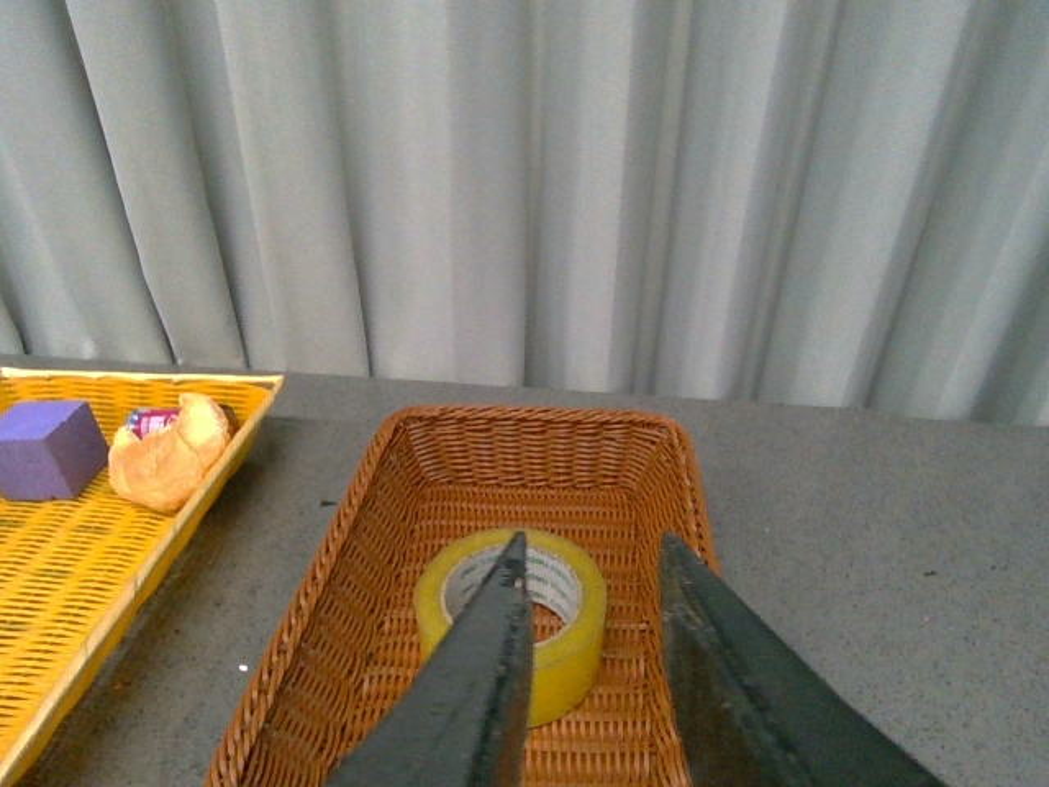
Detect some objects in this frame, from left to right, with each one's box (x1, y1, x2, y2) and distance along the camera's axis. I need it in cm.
- purple block: [0, 400, 108, 500]; 50.1 cm
- yellow basket: [0, 367, 284, 787]; 45.9 cm
- gray curtain: [0, 0, 1049, 425]; 61.6 cm
- brown wicker basket: [205, 407, 716, 787]; 37.9 cm
- yellow tape roll: [415, 530, 606, 726]; 39.9 cm

